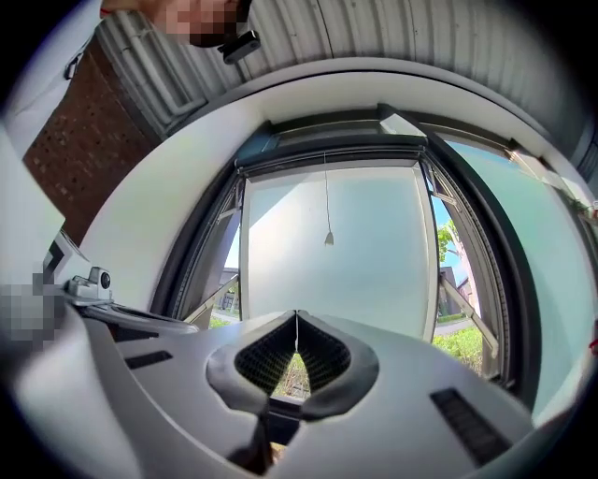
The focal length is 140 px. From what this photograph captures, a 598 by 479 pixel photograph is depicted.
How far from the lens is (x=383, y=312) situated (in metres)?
0.429

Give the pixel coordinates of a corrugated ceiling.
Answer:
[375, 33]

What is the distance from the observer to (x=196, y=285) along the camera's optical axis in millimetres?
384

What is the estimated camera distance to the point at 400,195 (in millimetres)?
466

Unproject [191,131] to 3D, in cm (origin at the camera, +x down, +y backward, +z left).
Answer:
(-41.7, -37.3, 40.5)

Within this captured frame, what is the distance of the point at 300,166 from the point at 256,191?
0.247m

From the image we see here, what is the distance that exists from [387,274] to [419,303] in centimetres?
16.9

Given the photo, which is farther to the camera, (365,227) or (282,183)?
(282,183)

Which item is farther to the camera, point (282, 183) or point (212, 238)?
point (282, 183)

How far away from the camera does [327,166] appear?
0.535m

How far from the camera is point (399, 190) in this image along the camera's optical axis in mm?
470

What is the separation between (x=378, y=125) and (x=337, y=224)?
3.007ft

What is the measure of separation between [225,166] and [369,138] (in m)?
0.622

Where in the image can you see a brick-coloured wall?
(85, 123)

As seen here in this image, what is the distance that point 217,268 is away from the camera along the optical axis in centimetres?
52.2

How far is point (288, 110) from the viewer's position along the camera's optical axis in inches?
34.00

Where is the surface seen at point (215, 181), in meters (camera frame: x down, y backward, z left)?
(-0.246, -0.507, 0.342)

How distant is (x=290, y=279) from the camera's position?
0.546 metres

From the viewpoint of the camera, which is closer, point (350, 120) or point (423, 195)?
point (423, 195)
